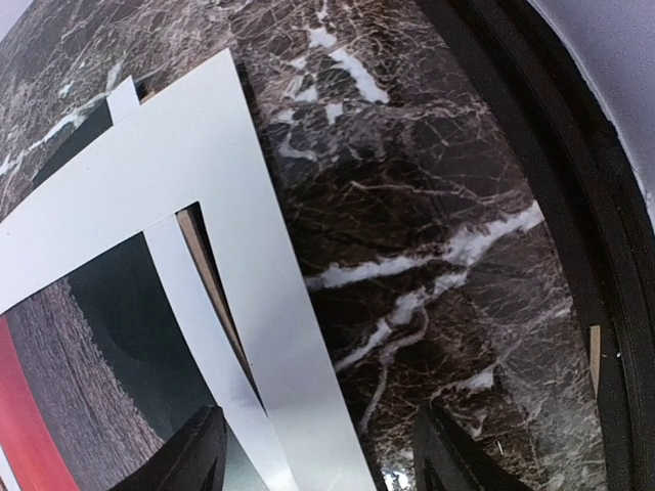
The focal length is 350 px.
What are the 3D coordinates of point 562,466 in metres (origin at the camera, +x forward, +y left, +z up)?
(0.082, -0.083, -0.075)

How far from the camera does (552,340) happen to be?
0.283ft

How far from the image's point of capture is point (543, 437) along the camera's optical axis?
0.279ft

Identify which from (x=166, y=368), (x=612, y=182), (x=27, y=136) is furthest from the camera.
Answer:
(x=27, y=136)

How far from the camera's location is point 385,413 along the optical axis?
0.099 meters

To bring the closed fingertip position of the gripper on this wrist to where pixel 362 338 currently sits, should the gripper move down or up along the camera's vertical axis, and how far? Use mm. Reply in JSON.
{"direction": "up", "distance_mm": 25}

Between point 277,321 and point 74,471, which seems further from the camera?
point 74,471

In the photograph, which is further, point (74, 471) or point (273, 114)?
point (74, 471)

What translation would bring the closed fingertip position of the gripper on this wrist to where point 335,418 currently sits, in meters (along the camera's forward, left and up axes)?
(0.008, -0.005, -0.002)

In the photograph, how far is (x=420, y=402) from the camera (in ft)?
0.315

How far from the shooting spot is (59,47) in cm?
14.7

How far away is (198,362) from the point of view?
0.366 feet

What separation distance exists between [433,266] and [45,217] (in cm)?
17.5

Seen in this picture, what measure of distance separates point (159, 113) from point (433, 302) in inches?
4.67

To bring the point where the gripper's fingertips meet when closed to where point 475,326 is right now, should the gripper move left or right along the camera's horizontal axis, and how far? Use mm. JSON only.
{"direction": "right", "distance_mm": 45}

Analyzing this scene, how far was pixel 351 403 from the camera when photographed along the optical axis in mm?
102

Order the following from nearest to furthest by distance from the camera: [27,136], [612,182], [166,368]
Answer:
[612,182]
[166,368]
[27,136]

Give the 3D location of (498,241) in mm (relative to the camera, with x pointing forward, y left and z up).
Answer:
(91, -52, 1)

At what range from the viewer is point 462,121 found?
0.309 ft

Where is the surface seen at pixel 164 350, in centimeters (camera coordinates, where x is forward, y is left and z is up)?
(11.5, 5.6, -3.8)

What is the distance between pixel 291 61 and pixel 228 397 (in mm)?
116

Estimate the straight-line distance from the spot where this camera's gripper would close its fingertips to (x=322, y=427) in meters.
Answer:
0.010

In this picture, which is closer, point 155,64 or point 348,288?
point 348,288

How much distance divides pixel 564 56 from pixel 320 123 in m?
0.093

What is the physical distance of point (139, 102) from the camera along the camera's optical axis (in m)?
0.124

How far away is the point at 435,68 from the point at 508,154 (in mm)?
35

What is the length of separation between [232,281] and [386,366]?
0.054 metres
